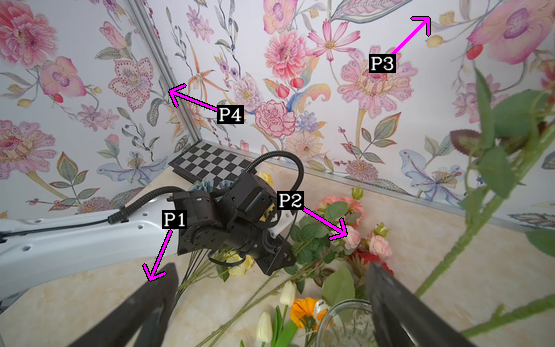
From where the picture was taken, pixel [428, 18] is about 33.4cm away.
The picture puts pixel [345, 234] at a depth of 40.4cm.
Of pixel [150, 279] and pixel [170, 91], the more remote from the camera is pixel [170, 91].
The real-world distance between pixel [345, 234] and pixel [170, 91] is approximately 79.9cm.
